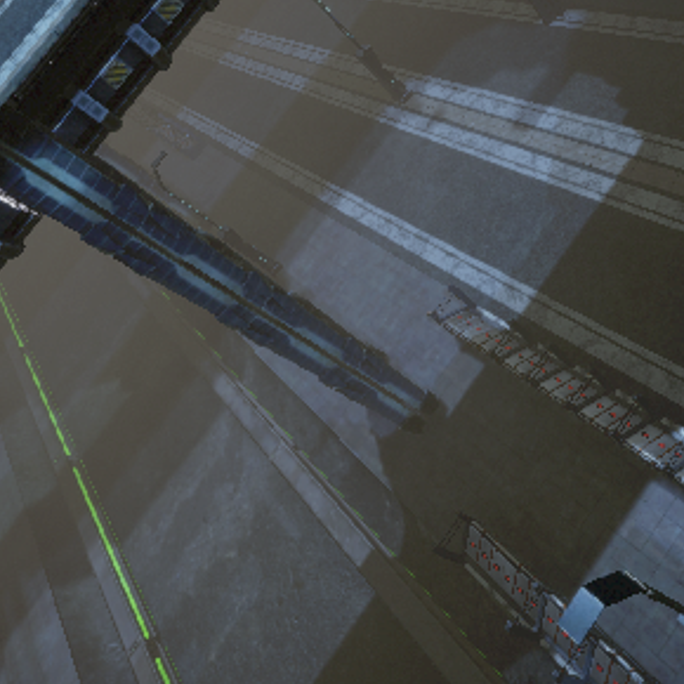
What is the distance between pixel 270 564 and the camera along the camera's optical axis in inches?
869

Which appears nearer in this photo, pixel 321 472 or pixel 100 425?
pixel 321 472

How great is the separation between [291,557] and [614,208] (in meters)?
12.7

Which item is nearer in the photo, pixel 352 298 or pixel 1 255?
pixel 1 255

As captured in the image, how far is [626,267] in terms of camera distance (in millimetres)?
17044

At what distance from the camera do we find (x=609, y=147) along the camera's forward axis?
18.9 meters

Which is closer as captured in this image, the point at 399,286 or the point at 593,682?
the point at 593,682

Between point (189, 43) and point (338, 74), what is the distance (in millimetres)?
15757

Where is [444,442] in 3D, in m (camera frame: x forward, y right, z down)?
(18.45, 2.56, 2.32)

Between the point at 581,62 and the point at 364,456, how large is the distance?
42.1 ft

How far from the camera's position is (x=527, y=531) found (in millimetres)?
16087

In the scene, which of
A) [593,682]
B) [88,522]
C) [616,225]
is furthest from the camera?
[88,522]

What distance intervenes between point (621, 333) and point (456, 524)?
5.64 meters

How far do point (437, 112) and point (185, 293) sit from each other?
13.5 metres

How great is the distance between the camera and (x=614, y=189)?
18.2 m

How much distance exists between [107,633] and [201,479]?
5.10 metres

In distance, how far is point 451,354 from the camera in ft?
63.8

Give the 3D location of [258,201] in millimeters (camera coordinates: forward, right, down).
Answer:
(29059, -3114, -5534)

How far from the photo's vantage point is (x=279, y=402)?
24426mm

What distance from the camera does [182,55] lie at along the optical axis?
41323 millimetres

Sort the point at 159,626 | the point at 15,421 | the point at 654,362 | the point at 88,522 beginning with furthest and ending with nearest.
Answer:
1. the point at 15,421
2. the point at 88,522
3. the point at 159,626
4. the point at 654,362

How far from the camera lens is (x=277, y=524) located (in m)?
22.6

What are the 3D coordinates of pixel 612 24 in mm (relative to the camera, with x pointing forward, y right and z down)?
(20672, 8000, -9387)
